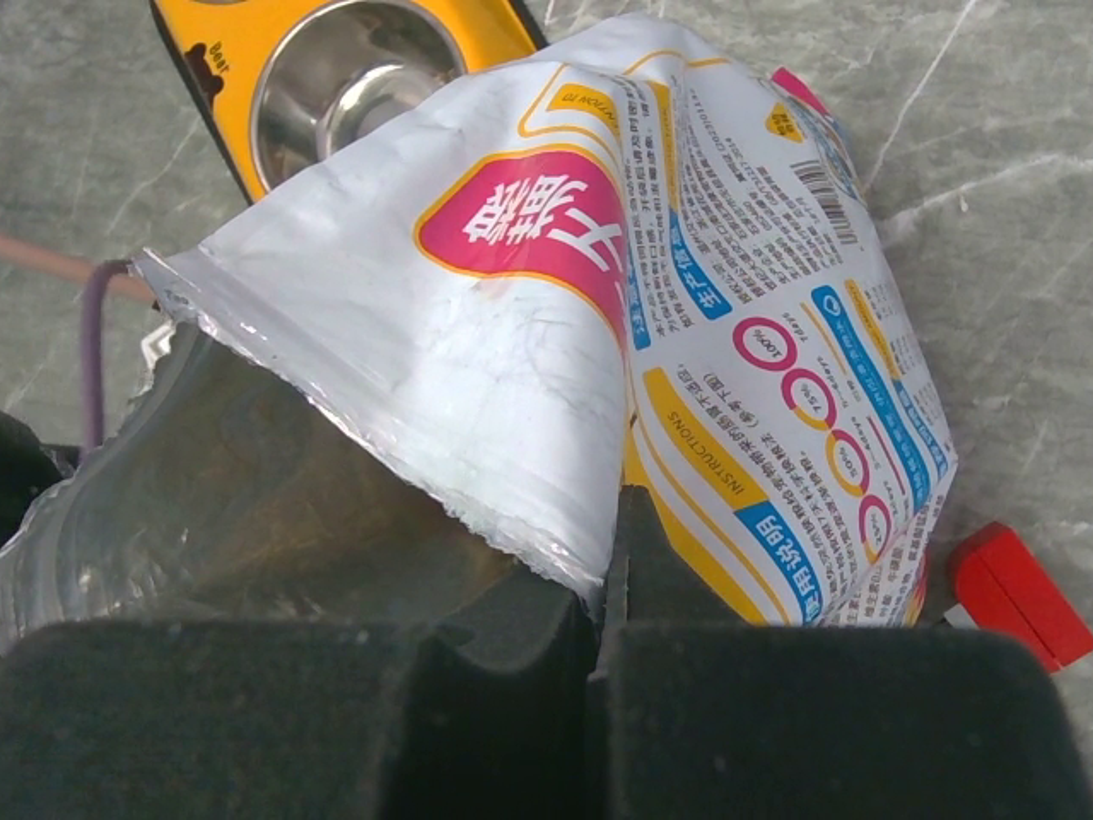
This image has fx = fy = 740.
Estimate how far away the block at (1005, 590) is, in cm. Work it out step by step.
True size ≈ 6.9 cm
Opposite edges: (967, 540), (1064, 667)
Apparent size = √((1064 - 967)² + (667 - 540)²) = 160 px
Distance = focal length × true size / apparent size = 740 × 6.9 / 160 = 31.9 cm
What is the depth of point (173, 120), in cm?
50.3
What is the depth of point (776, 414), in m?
0.202
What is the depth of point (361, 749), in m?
0.030
